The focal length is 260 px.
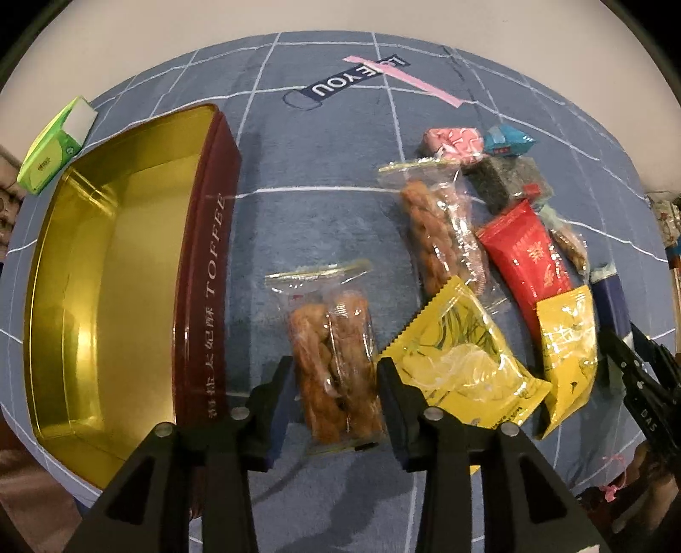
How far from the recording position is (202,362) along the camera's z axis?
10.8 cm

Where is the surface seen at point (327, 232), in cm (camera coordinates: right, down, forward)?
(-0.5, -3.6, 15.2)

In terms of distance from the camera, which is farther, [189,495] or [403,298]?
[403,298]

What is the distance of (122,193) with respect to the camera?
0.16m

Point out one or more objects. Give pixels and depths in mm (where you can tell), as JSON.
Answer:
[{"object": "red packet", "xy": [523, 255], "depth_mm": 129}, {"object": "open toffee tin", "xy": [107, 272]}]

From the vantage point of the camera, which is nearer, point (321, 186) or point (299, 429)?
point (299, 429)

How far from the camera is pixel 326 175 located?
6.34 inches

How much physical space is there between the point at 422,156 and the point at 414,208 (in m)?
0.07

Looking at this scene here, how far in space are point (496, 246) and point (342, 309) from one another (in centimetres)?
9.8

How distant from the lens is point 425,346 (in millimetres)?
121

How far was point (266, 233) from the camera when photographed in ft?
0.50

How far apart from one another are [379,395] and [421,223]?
0.09m

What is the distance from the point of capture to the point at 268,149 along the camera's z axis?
6.54 inches

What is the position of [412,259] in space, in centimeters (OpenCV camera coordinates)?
(4.5, -2.0, 14.9)

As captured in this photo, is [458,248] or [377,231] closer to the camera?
[458,248]

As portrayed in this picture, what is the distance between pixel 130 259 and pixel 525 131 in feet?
1.26

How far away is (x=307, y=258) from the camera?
148mm

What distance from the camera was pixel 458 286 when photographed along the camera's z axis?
0.411 feet
